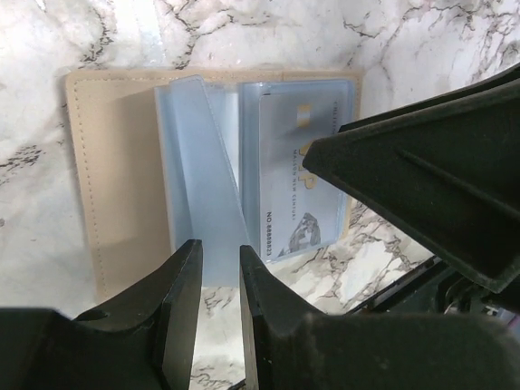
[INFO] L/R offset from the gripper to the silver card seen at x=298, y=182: 4 cm right.
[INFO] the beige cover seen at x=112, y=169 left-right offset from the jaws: 4 cm left.
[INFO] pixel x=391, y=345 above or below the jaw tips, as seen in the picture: Below.
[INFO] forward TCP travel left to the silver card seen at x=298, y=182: 5 cm.
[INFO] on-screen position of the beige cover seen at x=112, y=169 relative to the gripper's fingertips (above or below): Above.
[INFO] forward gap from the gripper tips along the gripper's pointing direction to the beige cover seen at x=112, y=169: 3 cm.
